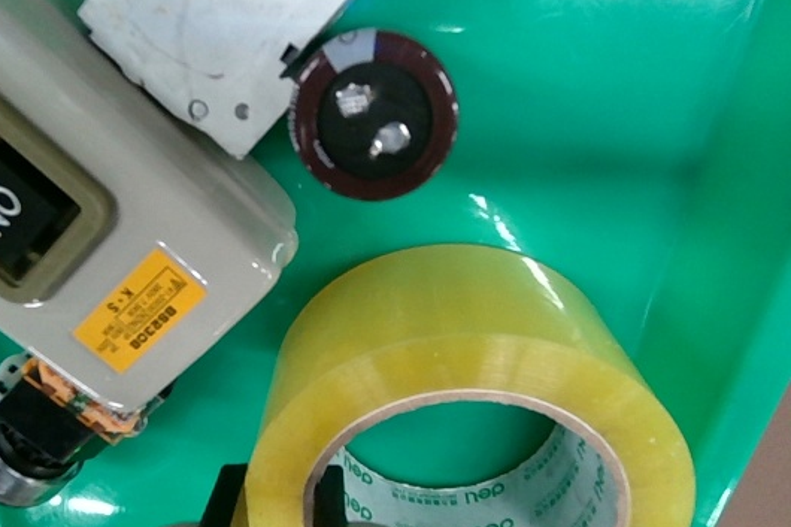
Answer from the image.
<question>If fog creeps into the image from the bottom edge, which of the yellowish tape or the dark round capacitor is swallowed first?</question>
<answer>the yellowish tape</answer>
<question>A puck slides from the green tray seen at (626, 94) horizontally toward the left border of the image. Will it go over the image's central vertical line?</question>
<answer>yes</answer>
